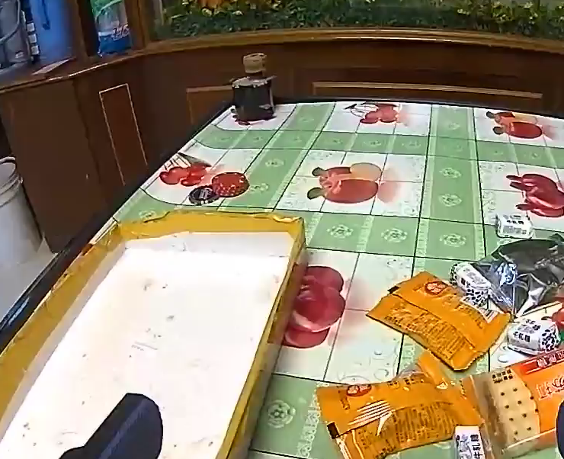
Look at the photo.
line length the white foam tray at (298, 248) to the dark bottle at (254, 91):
0.38 m
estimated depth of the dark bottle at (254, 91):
0.65 m
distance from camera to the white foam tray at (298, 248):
0.34 m
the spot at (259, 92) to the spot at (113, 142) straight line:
1.02 m
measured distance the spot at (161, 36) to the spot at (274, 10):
0.39 m
